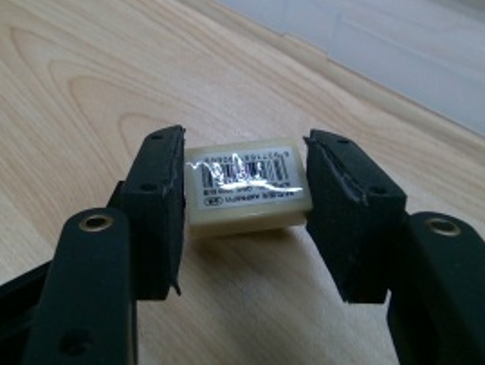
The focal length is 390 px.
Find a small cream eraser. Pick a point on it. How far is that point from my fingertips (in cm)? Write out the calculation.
Where the fingertips would meet: pixel (244, 170), depth ≈ 11.2 cm
Small cream eraser: pixel (244, 185), depth ≈ 9.2 cm
Forward = object depth - fingertip depth = 9.2 - 11.2 = -2.0 cm
Right of the fingertips ≈ -0.2 cm
Down from the fingertips ≈ 0.2 cm
Total distance = √(forward² + right² + down²) = √((-2.0)² + (-0.2)² + 0.2²) = 2.0 cm
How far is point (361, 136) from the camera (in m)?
0.137
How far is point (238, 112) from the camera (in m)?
0.144
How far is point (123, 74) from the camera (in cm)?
15.6
